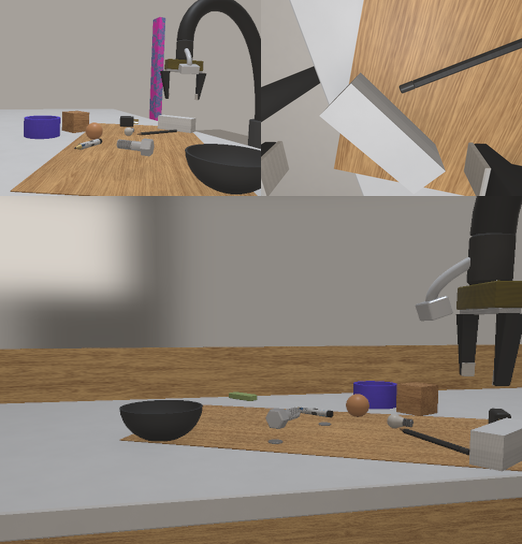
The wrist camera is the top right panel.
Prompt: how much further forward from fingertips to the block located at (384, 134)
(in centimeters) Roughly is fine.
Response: approximately 6 centimeters

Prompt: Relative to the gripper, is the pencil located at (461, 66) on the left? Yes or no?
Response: no

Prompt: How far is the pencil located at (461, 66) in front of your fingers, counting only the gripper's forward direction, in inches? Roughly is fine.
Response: approximately 4 inches

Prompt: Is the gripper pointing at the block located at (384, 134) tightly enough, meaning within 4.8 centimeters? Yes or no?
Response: yes

